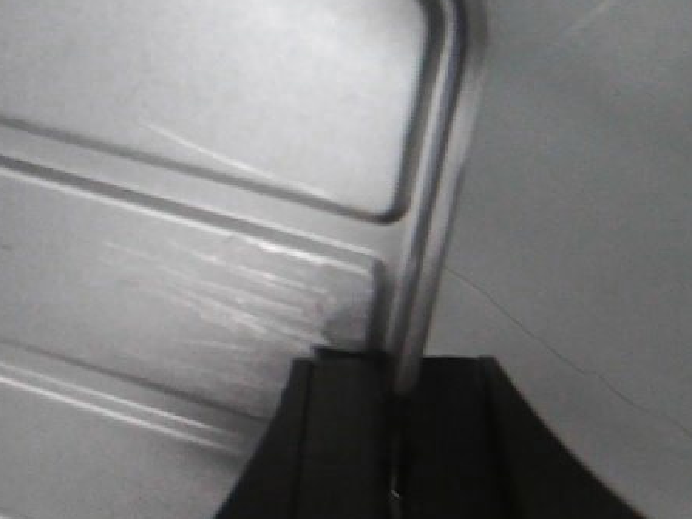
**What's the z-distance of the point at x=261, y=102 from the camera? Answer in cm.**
around 11 centimeters

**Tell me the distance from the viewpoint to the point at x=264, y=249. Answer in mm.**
around 123 millimeters

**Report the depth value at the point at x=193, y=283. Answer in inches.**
around 5 inches

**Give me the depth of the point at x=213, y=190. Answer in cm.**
around 13 centimeters

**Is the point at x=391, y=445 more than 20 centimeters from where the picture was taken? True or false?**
false

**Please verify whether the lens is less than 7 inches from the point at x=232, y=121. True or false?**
true

